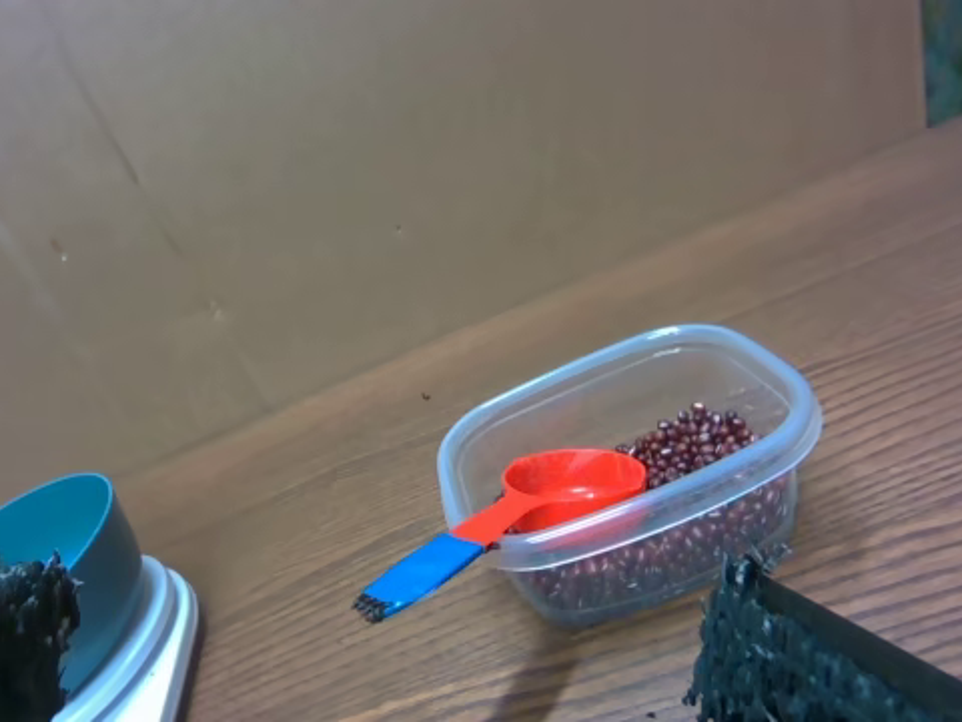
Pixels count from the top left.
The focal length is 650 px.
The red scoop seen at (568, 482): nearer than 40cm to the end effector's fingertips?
yes
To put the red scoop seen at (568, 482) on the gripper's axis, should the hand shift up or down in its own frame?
down
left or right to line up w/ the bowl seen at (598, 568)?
right
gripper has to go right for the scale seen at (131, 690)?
no
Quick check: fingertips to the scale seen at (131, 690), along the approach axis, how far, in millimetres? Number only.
166
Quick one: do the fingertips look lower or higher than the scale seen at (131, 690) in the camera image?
higher
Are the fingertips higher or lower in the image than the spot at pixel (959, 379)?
lower
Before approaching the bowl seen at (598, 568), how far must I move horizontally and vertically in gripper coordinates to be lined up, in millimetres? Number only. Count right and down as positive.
80, 113
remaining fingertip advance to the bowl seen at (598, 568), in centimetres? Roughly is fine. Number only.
13
